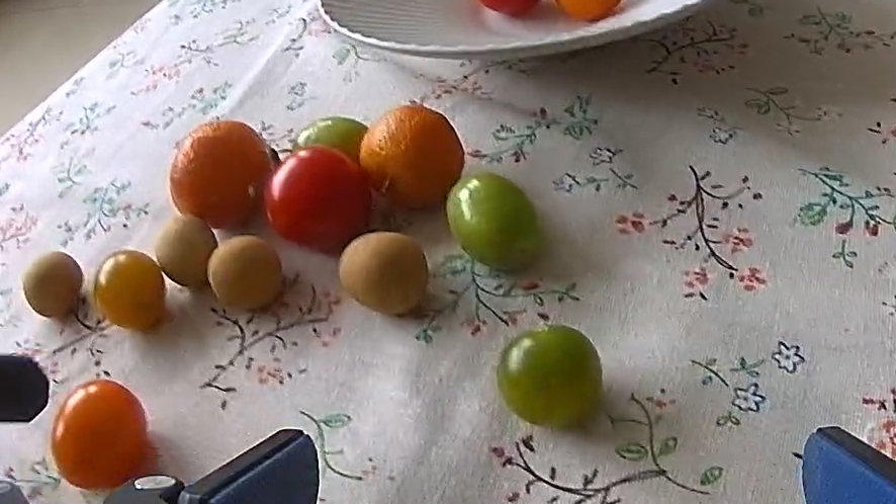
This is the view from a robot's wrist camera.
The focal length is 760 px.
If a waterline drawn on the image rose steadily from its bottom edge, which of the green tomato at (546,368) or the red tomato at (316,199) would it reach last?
the red tomato
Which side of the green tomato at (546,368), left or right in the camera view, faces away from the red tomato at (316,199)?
right
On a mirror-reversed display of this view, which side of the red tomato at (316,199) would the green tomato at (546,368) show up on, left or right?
left
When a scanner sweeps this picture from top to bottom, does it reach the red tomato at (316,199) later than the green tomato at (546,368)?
no
